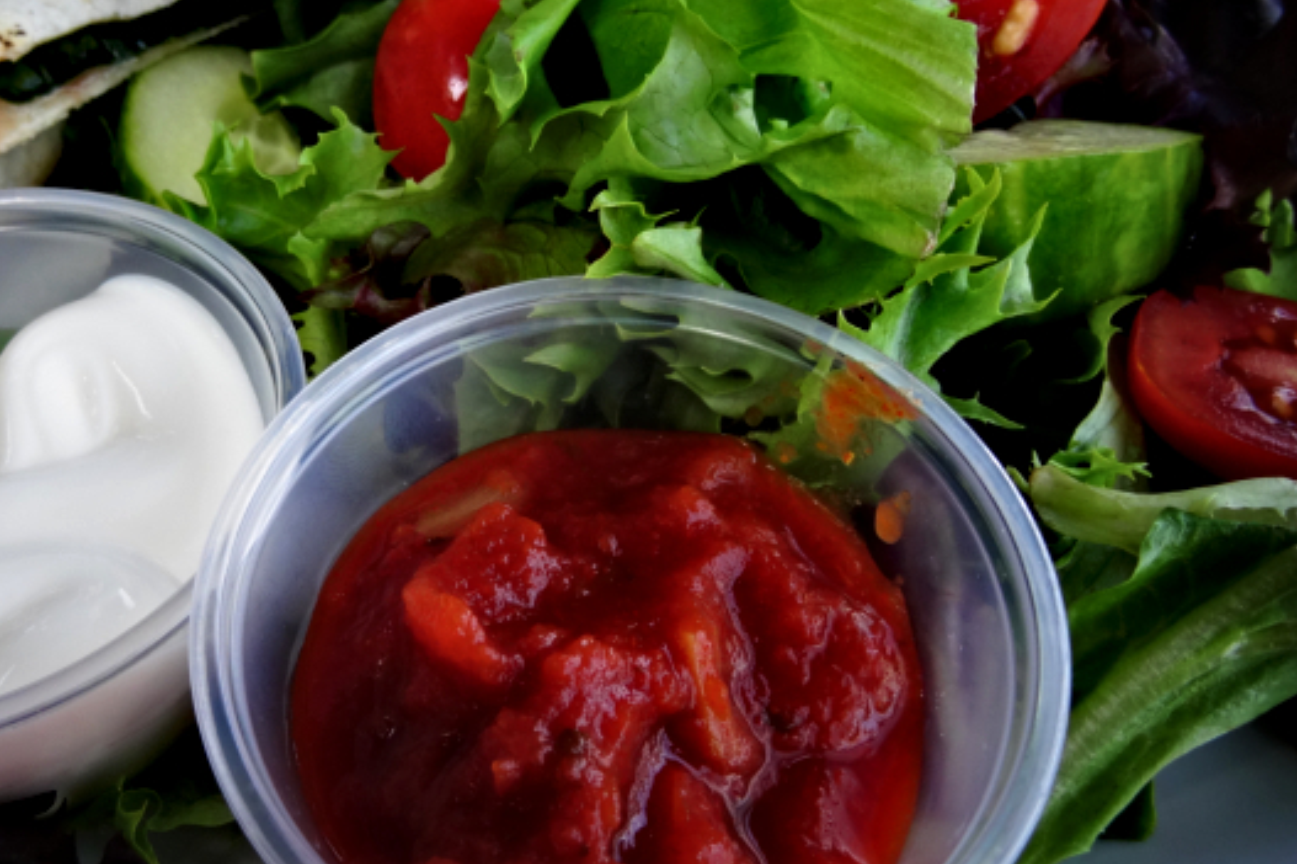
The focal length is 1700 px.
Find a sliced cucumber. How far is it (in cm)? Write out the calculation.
Location: (1086, 203)
Edges: (956, 166), (1185, 210)
Span in the image = √((1185 − 956)² + (210 − 166)²) = 233 px
True span ≈ 2.3 cm
Depth = focal length × true span ÷ span in the image = 1700 × 2.3 ÷ 233 = 16.8 cm
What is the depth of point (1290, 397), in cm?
16.0
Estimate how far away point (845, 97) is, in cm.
16.5
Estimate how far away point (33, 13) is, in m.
0.20
